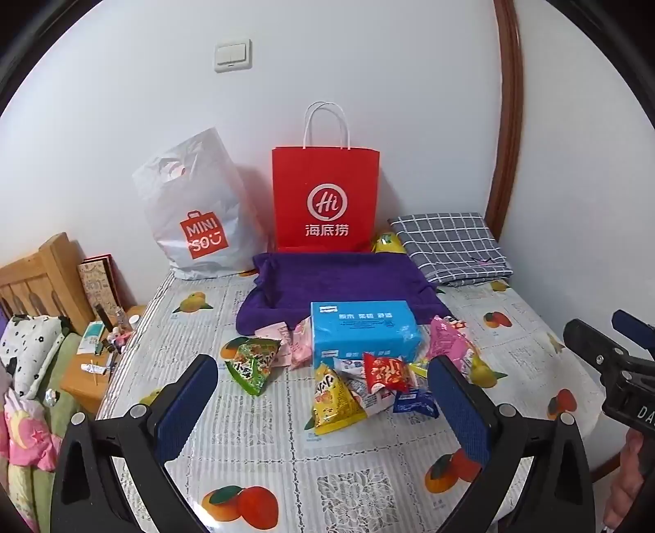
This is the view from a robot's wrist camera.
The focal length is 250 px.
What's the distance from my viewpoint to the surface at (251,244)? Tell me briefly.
20.7 in.
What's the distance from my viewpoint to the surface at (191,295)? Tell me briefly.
18.8 in.
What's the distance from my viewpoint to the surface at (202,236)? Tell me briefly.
19.0 in.
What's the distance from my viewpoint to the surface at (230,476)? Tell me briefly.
8.0 in.
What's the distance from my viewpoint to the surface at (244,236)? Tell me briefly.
19.9 in.
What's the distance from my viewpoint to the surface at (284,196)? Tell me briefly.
19.6 in.
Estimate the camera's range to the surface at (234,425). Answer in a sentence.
It's 10.3 in away.
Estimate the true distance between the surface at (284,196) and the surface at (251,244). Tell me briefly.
About 4.9 in.
